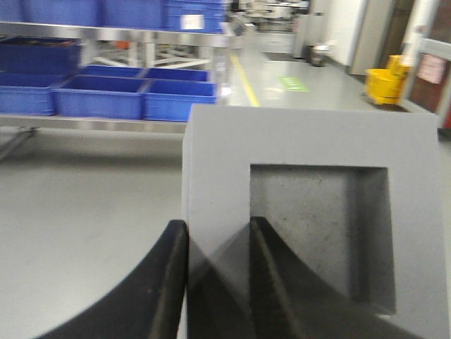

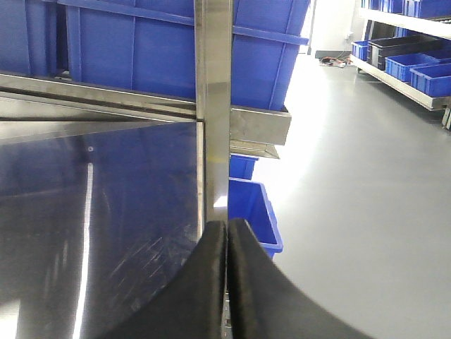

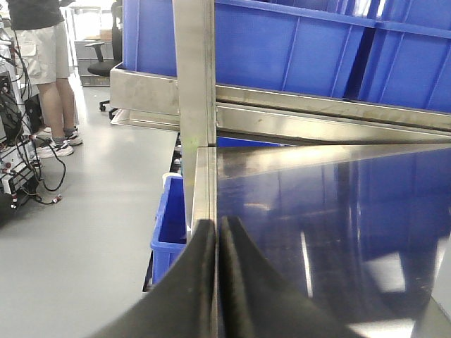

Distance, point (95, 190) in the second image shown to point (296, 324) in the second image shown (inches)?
16.3

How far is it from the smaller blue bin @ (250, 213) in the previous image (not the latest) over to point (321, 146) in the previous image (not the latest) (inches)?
52.8

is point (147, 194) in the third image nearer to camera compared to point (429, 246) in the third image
no

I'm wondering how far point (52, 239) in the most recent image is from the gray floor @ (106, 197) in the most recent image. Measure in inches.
16.1

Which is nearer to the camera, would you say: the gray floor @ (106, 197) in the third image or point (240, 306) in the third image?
point (240, 306) in the third image

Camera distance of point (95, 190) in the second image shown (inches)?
17.2

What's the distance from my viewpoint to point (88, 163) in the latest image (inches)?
96.9

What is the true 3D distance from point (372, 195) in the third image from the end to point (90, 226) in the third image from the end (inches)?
69.7

